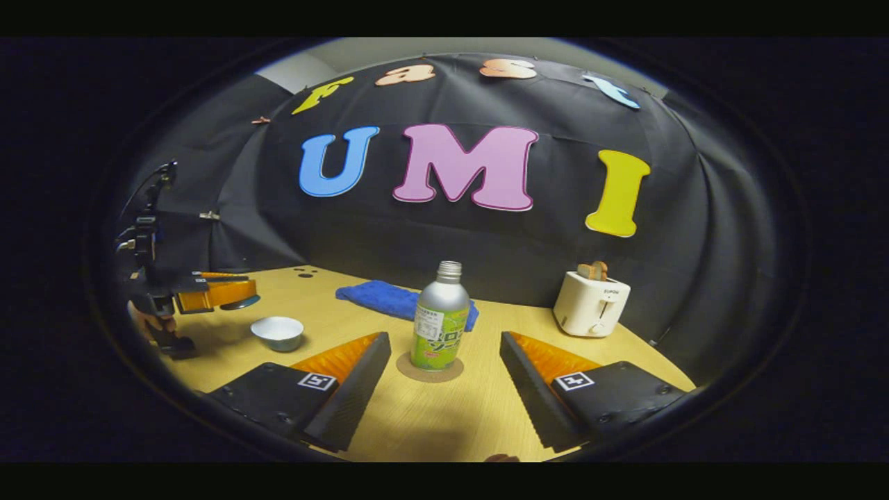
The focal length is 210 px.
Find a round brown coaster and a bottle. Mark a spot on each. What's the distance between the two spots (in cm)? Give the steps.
Round brown coaster: at (433, 377), depth ≈ 24.6 cm
Bottle: at (442, 303), depth ≈ 23.1 cm
Difference in the image plane ≈ 12.5 cm
Depth difference = 24.6 - 23.1 = 1.5 cm
Straight-line distance = sqrt(difference in the image plane^2 + depth difference^2) = sqrt(12.5^2 + 1.5^2) = 12.6 cm
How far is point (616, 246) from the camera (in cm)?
44.2
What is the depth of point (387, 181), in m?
0.516
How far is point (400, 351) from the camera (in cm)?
30.3
